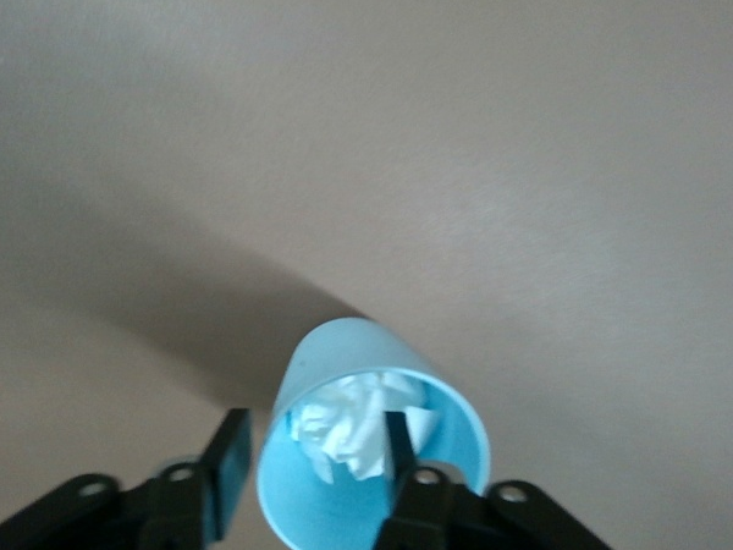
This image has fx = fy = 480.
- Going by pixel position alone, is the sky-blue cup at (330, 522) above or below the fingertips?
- below
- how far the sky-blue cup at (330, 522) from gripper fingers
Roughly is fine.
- 3 cm
